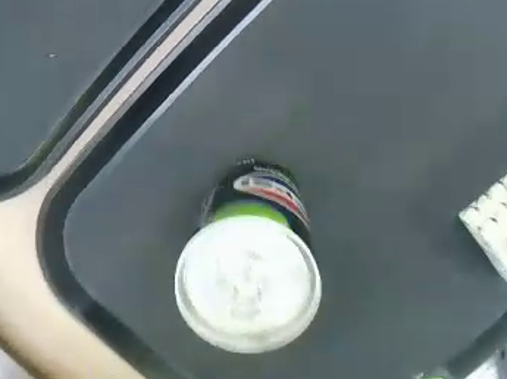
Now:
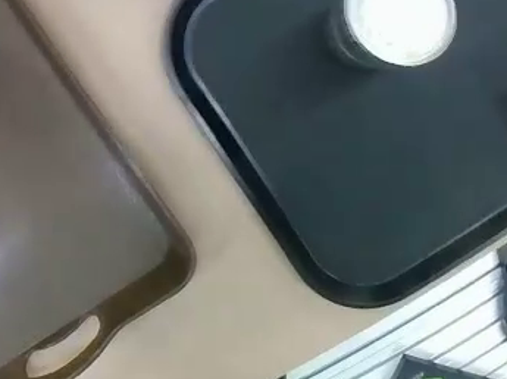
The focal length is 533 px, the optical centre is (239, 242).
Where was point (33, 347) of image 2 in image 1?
out of view
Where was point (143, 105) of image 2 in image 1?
[45, 321]
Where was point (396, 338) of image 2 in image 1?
out of view
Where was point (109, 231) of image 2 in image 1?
out of view
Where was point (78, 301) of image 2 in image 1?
out of view
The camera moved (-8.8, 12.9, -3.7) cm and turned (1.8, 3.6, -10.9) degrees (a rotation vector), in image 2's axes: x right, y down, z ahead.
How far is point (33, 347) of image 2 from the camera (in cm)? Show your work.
Match in image 1: out of view, so can't triangulate
Depth ≈ 41.3 cm
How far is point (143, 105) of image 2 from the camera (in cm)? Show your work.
Match in image 1: (45, 321)
Lens distortion: too large to triangulate
Depth ≈ 35.4 cm
